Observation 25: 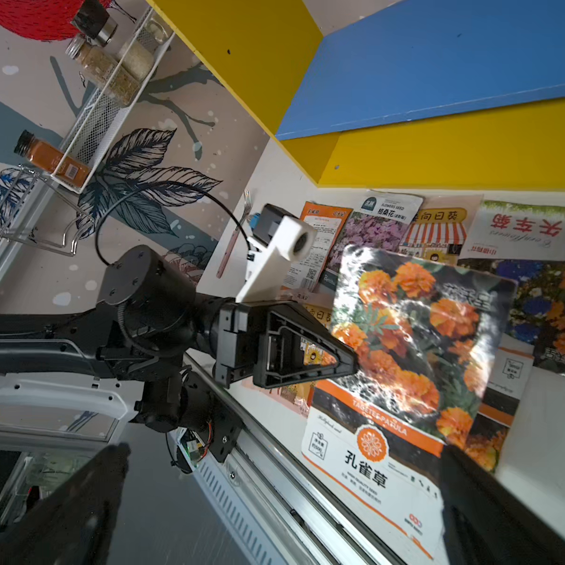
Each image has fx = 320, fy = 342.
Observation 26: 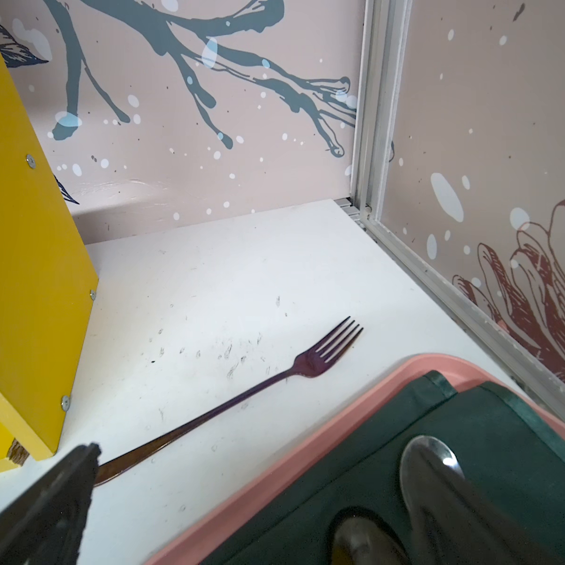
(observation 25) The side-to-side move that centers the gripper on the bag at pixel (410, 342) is 0.089 m to the right.
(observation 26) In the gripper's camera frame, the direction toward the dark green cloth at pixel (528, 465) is down.
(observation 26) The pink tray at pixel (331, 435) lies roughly 0.126 m from the fingertips.
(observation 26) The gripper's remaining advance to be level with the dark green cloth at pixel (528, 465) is 0.050 m.
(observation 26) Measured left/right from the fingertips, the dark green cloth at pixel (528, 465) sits 0.151 m to the right.
